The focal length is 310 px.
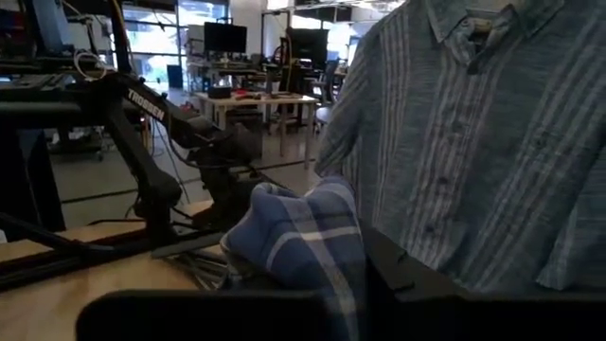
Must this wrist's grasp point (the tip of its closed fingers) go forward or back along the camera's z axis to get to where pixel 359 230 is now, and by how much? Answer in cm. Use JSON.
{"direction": "back", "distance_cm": 2.5}

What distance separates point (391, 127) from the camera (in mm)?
625

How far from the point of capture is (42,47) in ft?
2.493

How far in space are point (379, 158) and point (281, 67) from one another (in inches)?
131.76

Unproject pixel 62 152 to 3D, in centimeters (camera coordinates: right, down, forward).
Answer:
(-235.9, -17.5, 292.0)

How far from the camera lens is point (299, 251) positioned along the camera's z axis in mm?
71

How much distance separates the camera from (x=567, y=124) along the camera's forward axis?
1.290 ft

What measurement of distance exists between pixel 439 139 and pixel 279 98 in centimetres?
249.1

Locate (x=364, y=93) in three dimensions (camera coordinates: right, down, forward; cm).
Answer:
(12.3, -16.9, 66.7)

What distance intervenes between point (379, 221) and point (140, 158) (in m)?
0.547

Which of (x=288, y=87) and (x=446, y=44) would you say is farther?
(x=288, y=87)

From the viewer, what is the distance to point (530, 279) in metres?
0.436

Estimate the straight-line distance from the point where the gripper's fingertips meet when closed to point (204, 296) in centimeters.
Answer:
7.8

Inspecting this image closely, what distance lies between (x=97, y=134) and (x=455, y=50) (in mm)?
3578

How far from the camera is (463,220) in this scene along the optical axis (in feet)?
1.704

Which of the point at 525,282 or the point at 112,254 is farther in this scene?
the point at 112,254

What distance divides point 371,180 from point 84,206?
2275 mm

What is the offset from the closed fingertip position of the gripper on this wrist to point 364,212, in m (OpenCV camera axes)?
(0.118, 0.075, 0.584)

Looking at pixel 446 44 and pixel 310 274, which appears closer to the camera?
pixel 310 274

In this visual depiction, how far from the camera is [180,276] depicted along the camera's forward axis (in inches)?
25.29

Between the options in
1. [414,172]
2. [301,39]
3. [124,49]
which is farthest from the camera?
[301,39]

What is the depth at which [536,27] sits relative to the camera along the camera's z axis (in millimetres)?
417

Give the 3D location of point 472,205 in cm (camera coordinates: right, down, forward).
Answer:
(27.1, 5.5, 50.0)

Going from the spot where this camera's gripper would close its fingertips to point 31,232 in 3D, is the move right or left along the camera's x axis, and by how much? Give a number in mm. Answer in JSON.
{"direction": "left", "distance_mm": 515}

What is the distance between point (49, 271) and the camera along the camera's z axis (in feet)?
1.976

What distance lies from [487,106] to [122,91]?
0.693 metres

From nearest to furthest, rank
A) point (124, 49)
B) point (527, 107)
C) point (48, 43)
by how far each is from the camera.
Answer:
point (527, 107)
point (48, 43)
point (124, 49)
